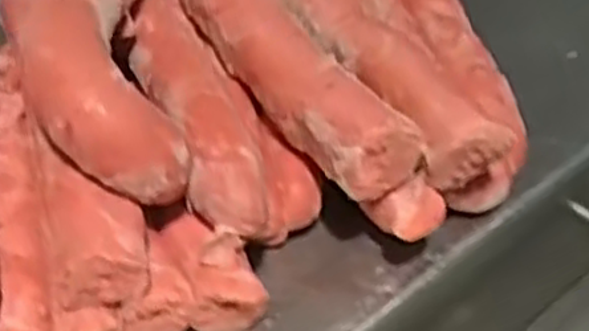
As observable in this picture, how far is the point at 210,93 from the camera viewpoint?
0.407m

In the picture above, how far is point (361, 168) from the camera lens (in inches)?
15.10

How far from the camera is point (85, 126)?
0.341 metres

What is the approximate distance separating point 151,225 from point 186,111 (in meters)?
0.054

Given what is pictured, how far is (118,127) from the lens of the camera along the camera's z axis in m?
0.342

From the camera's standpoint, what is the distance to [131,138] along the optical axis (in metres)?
0.343

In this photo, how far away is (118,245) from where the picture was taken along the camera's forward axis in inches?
13.43

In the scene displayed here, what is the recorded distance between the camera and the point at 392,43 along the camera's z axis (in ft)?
1.433

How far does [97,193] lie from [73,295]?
4.4cm

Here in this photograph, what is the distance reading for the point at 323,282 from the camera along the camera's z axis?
426mm

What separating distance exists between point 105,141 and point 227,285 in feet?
0.263

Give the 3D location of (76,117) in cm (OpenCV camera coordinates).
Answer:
(-8.6, -1.9, 34.1)

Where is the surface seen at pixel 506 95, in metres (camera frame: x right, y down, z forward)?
(0.109, -0.035, 0.479)

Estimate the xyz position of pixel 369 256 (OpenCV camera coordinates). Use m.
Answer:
(0.036, 0.045, 0.434)

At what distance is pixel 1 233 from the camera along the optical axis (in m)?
0.382
